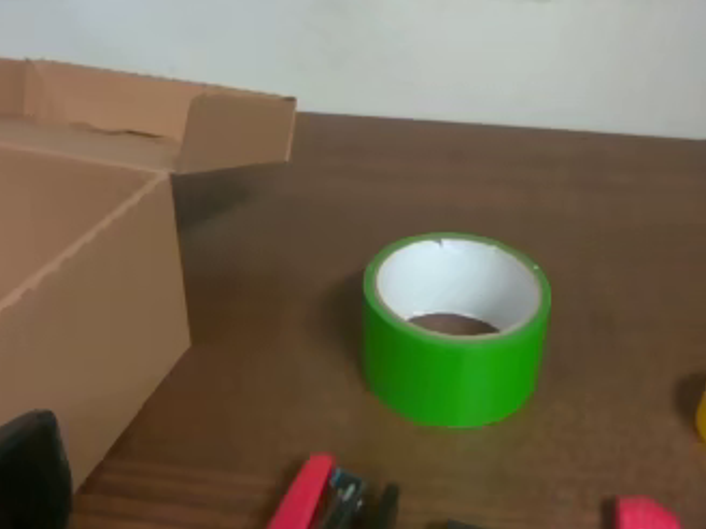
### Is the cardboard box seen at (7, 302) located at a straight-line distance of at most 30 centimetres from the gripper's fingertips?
yes

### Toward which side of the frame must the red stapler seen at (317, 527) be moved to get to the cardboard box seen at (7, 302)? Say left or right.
left

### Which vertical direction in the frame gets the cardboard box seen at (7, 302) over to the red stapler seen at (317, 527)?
down

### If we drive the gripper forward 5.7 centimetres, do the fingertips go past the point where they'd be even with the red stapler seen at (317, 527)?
no

